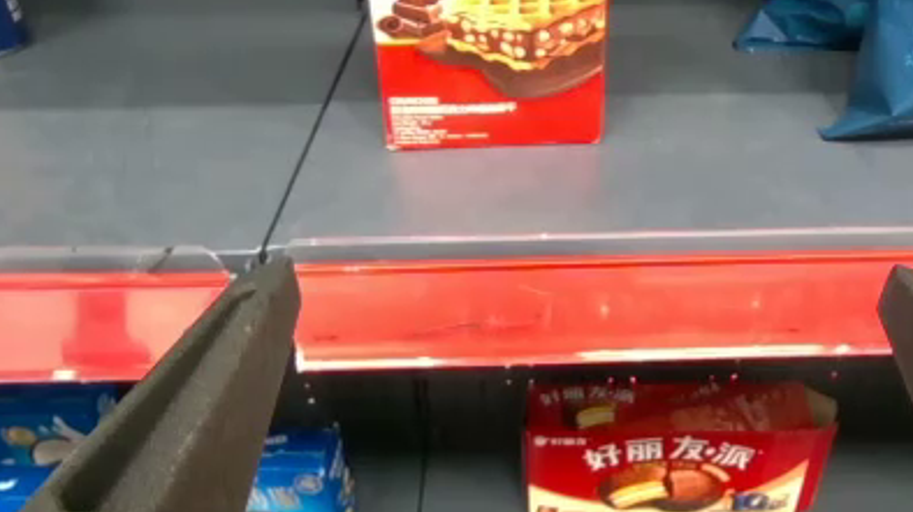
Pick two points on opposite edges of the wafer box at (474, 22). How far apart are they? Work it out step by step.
Actual span ≈ 10.1 cm
Edges: (371, 22), (605, 22)
Apparent span = 605 − 371 = 234 px
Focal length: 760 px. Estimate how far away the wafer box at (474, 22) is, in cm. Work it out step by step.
Depth = focal length × actual span / apparent span = 760 × 10.1 / 234 = 32.8 cm
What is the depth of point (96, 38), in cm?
47.2
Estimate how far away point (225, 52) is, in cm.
45.6
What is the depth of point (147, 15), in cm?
51.0
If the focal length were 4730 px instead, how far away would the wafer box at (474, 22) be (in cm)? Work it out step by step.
Depth = focal length × actual span / apparent span = 4730 × 10.1 / 234 = 204.2 cm
